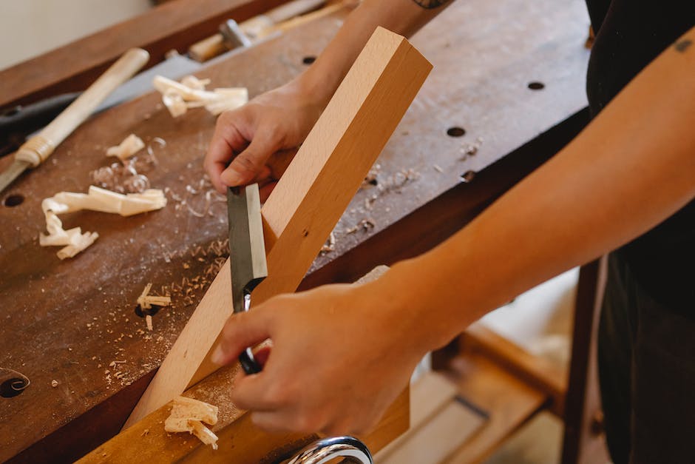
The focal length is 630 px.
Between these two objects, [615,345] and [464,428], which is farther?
[464,428]

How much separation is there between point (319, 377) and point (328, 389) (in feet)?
0.04

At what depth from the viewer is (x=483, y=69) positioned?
1.09 meters

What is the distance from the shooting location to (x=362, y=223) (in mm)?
815

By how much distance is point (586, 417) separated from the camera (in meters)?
1.55

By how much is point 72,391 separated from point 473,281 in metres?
0.45

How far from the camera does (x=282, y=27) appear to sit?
55.7 inches

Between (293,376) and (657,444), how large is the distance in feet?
1.98

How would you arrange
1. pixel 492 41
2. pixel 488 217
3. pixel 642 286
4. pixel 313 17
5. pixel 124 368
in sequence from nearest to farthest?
pixel 488 217 < pixel 124 368 < pixel 642 286 < pixel 492 41 < pixel 313 17

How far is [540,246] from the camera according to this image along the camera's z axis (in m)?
0.45

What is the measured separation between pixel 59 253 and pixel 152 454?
37cm

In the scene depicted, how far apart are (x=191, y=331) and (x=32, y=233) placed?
0.36 metres

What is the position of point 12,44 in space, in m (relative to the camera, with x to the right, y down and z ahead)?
(-1.35, -0.76, 2.55)

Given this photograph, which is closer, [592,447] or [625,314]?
[625,314]

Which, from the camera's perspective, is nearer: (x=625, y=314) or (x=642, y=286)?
(x=642, y=286)

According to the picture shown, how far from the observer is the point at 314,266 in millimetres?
764

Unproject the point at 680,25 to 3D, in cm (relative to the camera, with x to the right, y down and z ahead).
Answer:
(34, -21, 64)

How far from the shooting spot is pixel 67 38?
8.86 ft

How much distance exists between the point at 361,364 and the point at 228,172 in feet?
1.29

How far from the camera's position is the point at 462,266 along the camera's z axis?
0.46 m

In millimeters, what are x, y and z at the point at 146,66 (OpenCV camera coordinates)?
(-437, -359, 1378)

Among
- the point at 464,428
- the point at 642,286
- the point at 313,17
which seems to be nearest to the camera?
the point at 642,286

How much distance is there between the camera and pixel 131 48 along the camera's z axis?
133 cm
